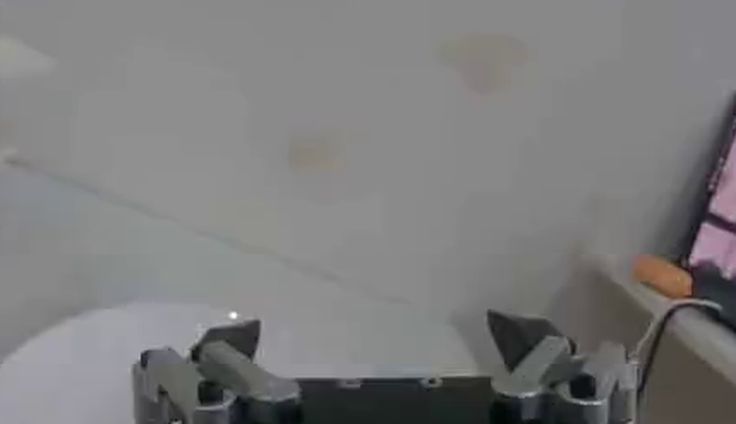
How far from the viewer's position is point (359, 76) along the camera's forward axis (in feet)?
2.12

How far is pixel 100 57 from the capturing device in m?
0.61

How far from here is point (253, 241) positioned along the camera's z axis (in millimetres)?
686

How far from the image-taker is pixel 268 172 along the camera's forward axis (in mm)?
665

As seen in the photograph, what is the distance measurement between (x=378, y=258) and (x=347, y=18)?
29.2 cm

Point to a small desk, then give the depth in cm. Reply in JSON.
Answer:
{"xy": [724, 359], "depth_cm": 50.6}

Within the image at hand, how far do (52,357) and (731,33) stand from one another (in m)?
0.79

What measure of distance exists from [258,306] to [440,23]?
1.230 ft

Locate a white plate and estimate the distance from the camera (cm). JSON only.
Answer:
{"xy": [55, 404], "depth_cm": 32.7}

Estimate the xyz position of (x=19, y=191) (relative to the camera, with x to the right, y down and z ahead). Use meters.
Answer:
(-0.374, -0.022, 0.583)

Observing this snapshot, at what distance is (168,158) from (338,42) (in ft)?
0.79

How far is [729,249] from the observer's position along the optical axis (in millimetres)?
720

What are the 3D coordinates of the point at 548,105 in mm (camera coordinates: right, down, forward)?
(218, -130, 682)

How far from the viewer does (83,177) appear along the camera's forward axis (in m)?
0.64

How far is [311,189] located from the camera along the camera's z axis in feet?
2.22

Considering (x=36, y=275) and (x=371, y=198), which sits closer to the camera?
(x=36, y=275)

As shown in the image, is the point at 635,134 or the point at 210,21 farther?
the point at 635,134

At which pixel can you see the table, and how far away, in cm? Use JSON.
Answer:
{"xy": [143, 241], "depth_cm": 59.2}

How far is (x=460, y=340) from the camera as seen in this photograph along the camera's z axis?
2.279 feet

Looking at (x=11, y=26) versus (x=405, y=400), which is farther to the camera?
(x=11, y=26)
